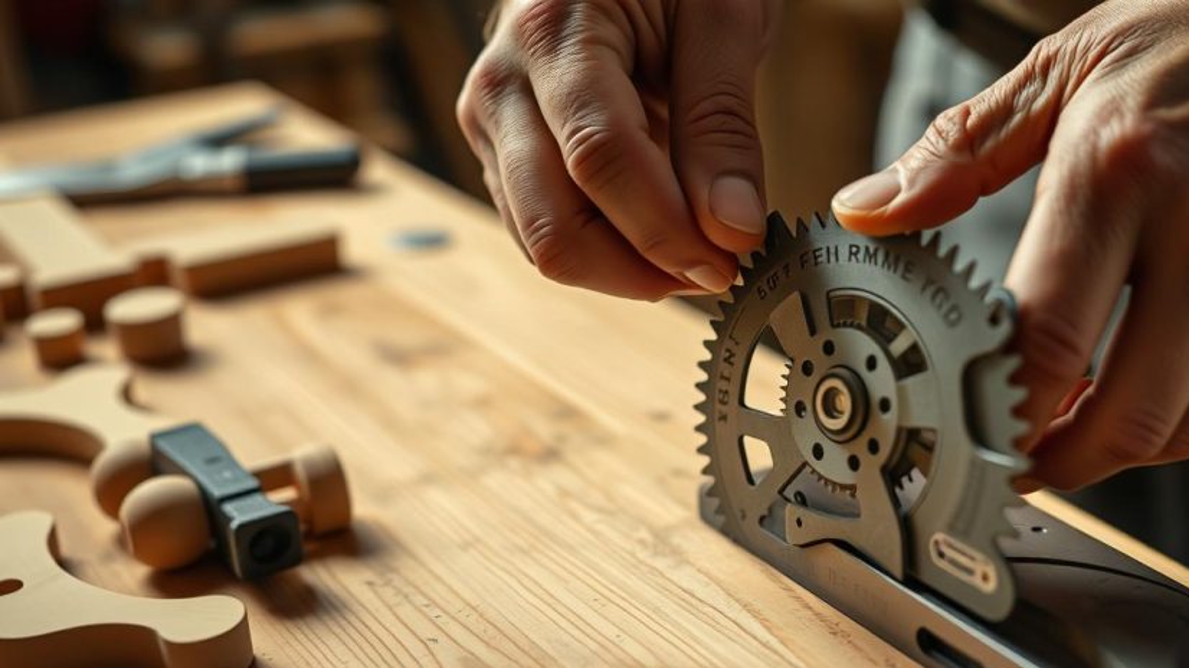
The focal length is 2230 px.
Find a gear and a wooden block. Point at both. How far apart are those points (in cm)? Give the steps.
Gear: at (868, 409), depth ≈ 55.2 cm
Wooden block: at (245, 255), depth ≈ 84.1 cm
Gap in the image plane ≈ 22.6 cm
Depth gap = 84.1 - 55.2 = 28.9 cm
Total distance = √(gap in the image plane² + depth gap²) = √(22.6² + 28.9²) = 36.7 cm
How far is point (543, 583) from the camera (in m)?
0.605
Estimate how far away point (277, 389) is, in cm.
74.5
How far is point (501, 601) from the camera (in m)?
0.596
